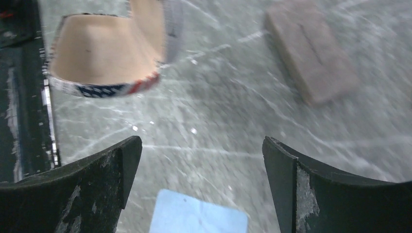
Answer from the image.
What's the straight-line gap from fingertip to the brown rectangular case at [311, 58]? 22.0 cm
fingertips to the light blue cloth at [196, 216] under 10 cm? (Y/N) N
